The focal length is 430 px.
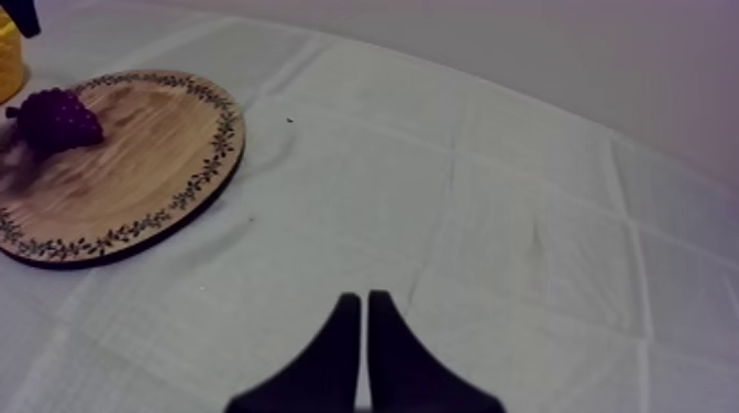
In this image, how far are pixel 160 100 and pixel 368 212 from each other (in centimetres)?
25.4

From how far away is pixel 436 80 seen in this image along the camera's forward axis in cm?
54.9

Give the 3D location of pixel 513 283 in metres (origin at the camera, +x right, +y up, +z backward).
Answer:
(0.109, -0.063, -0.341)

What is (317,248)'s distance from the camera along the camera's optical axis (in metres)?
0.322

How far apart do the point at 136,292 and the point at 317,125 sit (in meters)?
0.246

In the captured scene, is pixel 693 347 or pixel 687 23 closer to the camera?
pixel 693 347

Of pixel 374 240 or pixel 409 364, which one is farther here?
pixel 374 240

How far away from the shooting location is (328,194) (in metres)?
0.364

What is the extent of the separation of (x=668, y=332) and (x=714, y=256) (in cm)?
19.2

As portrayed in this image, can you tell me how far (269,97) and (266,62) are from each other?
3.27 inches

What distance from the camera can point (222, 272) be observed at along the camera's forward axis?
0.286 metres

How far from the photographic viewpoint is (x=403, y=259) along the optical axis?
33.4 centimetres

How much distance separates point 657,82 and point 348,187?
0.498 metres

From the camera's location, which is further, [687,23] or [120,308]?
[687,23]

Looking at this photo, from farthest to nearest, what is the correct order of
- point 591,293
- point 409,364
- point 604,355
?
point 591,293 > point 604,355 > point 409,364

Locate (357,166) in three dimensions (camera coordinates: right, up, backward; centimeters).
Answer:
(-2.2, 3.9, -39.8)

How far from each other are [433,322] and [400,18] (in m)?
0.434

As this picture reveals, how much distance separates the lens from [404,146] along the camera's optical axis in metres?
0.436

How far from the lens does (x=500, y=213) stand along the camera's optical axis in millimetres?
393

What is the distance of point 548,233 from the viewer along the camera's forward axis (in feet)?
1.287

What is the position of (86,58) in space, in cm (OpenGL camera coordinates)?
(-39.1, 19.8, -44.2)

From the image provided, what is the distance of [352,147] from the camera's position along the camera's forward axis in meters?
0.415

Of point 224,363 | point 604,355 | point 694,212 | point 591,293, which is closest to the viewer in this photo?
point 224,363
